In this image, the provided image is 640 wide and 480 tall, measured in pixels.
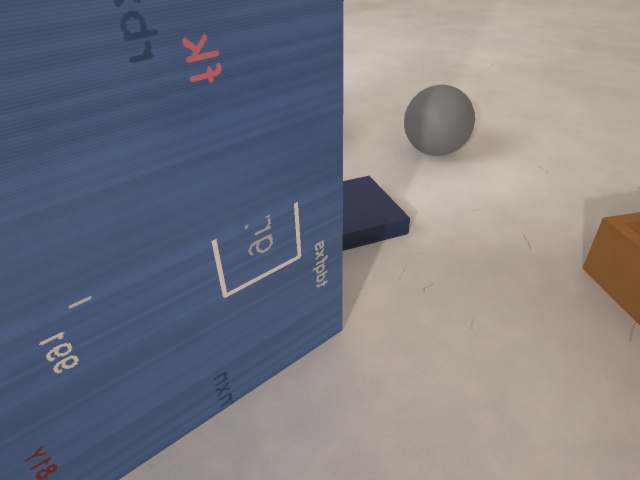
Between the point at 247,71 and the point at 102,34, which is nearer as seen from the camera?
the point at 102,34

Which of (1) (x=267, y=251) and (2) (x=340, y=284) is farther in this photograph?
(2) (x=340, y=284)

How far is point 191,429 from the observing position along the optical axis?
0.148 m

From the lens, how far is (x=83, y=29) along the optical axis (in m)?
0.080

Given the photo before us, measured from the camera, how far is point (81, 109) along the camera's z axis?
0.085 m

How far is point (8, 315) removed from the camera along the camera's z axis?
9.4cm

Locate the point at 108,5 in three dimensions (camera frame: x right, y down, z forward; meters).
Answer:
(-0.037, -0.041, 0.081)

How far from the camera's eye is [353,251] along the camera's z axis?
222 millimetres

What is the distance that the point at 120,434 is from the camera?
0.129 m

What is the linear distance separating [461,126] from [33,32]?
0.236m

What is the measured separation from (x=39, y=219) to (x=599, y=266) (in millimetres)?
203

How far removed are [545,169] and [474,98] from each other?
0.121m

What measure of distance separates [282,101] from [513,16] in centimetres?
61.5

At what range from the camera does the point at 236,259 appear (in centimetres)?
12.8

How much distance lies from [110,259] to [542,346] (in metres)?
0.151

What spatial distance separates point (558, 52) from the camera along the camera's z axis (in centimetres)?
47.3

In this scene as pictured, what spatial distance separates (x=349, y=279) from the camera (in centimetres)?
20.6

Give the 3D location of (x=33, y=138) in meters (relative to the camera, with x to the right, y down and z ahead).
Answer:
(-0.051, -0.018, 0.082)

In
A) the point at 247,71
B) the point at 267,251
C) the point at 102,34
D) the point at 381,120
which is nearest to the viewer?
the point at 102,34

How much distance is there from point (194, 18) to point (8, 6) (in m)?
0.031

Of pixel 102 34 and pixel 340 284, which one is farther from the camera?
pixel 340 284

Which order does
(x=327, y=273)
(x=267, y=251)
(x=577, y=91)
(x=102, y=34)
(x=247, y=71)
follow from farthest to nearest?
(x=577, y=91), (x=327, y=273), (x=267, y=251), (x=247, y=71), (x=102, y=34)

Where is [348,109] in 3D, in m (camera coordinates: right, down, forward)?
(0.022, -0.102, 0.365)
